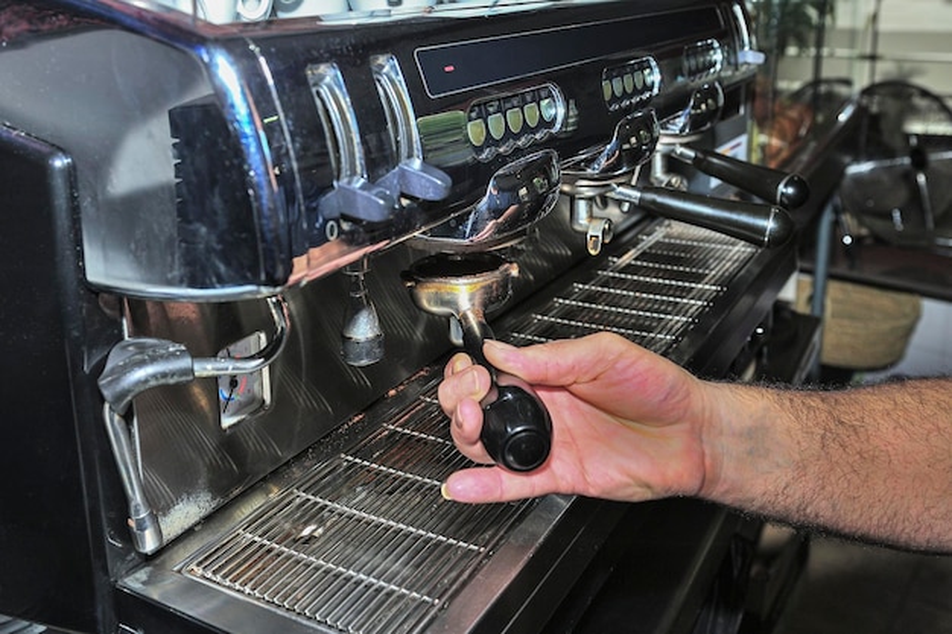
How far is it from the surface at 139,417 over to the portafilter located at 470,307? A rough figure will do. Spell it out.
one hundred eighty-four millimetres
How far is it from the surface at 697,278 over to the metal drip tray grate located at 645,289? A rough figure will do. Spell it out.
fifty millimetres
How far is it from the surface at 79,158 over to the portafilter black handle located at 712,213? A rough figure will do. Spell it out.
three hundred ninety-one millimetres
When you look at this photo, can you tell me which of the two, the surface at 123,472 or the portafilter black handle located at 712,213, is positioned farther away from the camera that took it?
the portafilter black handle located at 712,213
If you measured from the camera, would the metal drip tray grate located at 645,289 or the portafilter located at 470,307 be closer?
the portafilter
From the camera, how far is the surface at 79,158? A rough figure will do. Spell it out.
six hundred ninety-one millimetres
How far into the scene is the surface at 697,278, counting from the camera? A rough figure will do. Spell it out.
one thousand one hundred fifty millimetres
